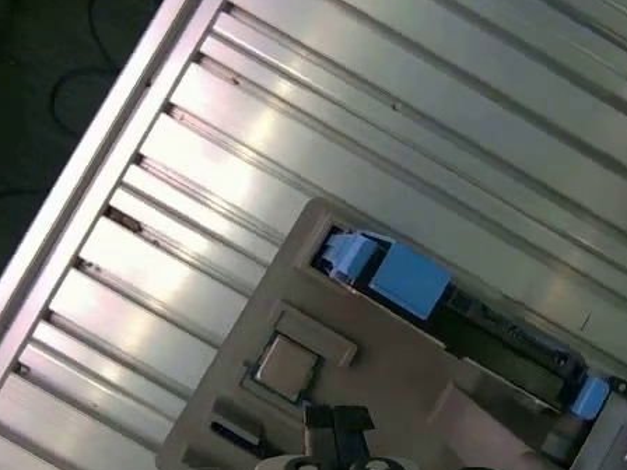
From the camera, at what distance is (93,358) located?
1.205 ft

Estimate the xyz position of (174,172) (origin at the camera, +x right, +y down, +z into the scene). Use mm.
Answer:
(-94, -42, 371)

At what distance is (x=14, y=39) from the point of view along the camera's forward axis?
1.166m

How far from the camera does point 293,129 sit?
37.3 centimetres

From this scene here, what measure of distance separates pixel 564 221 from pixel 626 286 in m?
0.062

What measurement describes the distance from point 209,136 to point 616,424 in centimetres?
33.2

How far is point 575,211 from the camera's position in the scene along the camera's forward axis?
0.384 m

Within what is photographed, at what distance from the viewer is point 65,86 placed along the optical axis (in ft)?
3.852

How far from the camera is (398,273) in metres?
0.216

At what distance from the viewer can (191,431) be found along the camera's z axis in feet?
1.183

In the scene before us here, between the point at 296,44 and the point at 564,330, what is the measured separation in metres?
0.268

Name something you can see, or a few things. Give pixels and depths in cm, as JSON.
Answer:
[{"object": "disk", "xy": [406, 280], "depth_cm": 21.6}, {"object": "square chip", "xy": [289, 365], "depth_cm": 35.6}, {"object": "slatted table", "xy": [456, 56], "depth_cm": 37.9}, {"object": "grey fixture", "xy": [400, 365], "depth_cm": 36.9}]

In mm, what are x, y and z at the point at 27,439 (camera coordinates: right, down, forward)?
(-191, 137, 365)

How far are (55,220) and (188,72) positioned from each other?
0.437ft

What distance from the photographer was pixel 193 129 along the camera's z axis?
1.217 feet
